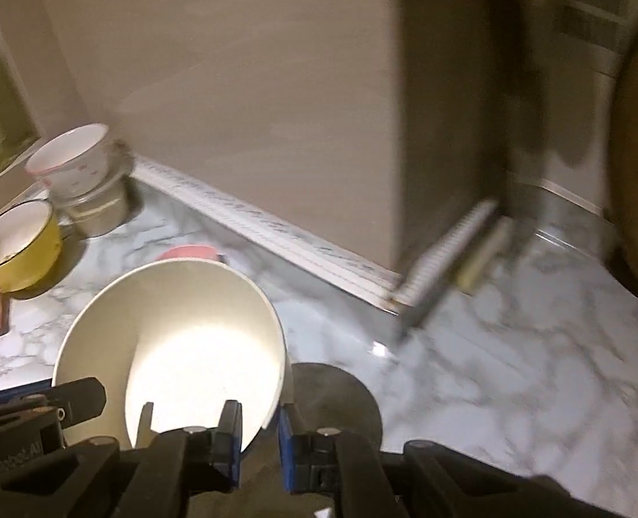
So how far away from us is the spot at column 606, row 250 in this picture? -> It's 407 mm away.
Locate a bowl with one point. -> column 183, row 346
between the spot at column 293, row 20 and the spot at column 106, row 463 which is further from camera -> The farther one is the spot at column 293, row 20.
